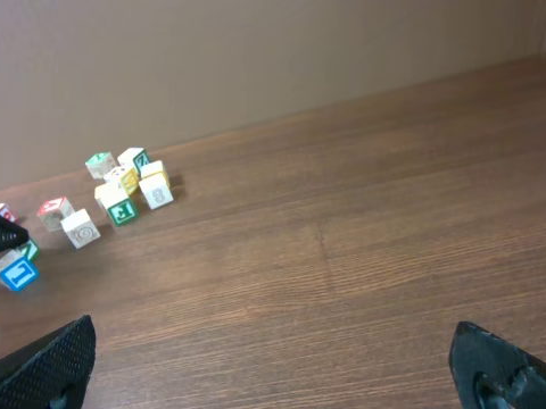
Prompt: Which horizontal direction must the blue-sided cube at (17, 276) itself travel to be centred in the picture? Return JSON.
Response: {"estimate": "right"}

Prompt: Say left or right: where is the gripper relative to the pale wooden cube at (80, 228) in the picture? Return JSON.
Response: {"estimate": "right"}

